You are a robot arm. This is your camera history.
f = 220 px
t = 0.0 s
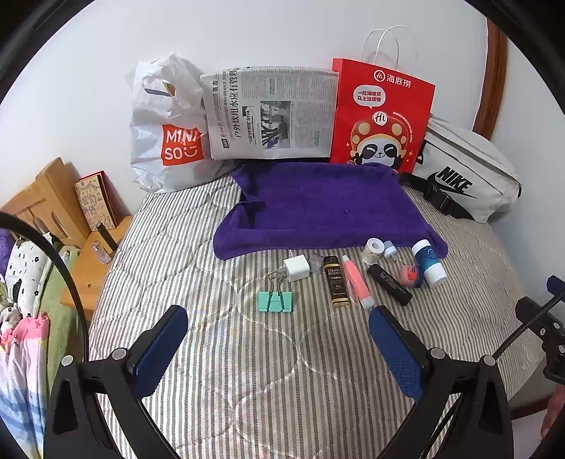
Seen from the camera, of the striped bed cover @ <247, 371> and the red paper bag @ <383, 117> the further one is the red paper bag.
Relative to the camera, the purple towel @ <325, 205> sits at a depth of 39.7 cm.
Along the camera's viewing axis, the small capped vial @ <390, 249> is 30.7 cm out.
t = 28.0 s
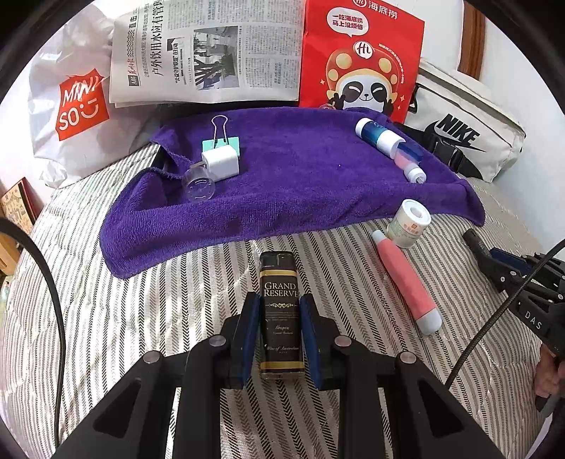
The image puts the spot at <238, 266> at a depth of 14.2 cm.
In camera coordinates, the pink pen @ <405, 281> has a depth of 12.8 cm.
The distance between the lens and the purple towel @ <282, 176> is 20.4 cm.
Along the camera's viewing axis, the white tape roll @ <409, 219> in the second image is 14.1 cm out.
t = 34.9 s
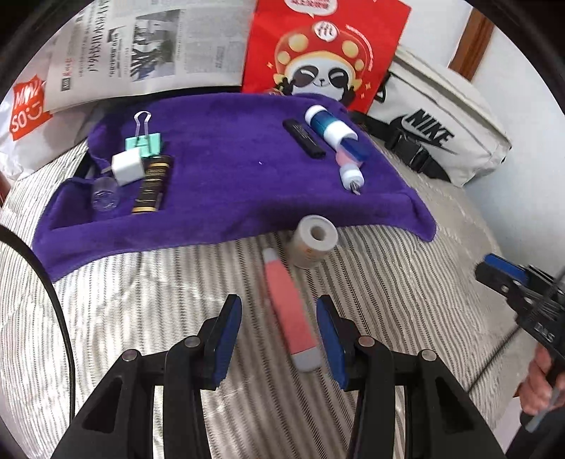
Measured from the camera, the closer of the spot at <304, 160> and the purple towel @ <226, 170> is the purple towel @ <226, 170>.
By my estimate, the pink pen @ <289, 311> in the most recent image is 13.4 cm from the camera.
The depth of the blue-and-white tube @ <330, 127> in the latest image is 23.4 cm.
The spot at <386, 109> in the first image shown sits 35.9 cm from the camera.
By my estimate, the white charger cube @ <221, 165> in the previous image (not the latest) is 18.3 cm from the camera.
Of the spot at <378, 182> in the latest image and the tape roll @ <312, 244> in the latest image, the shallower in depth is the tape roll @ <312, 244> in the latest image.
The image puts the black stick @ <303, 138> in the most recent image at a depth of 23.7 cm.
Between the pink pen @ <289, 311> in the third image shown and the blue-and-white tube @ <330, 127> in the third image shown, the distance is 21.9 cm.
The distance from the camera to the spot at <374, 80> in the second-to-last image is 25.8 cm.
